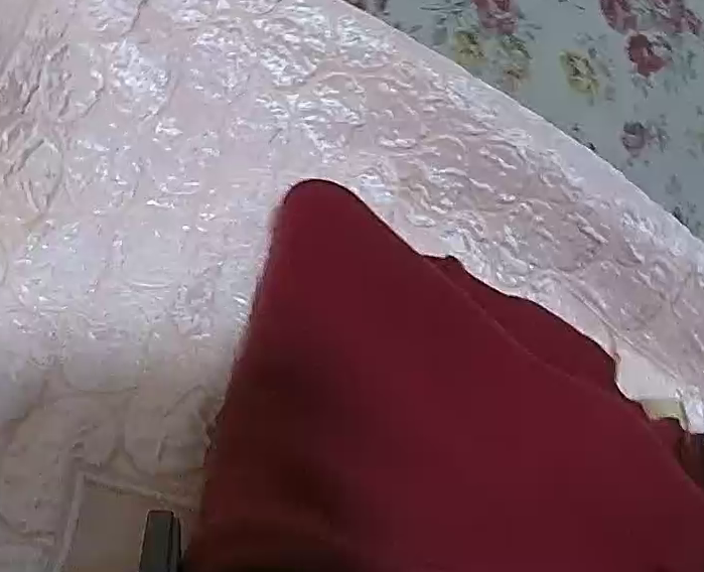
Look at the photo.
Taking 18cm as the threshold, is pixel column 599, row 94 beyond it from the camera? Yes.
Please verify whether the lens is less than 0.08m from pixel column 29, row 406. No.
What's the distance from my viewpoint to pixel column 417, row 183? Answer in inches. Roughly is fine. 11in.
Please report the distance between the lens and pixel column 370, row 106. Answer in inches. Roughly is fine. 10in.
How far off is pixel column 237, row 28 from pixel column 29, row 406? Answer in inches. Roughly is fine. 7in.
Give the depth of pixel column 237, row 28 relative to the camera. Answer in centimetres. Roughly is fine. 25cm.
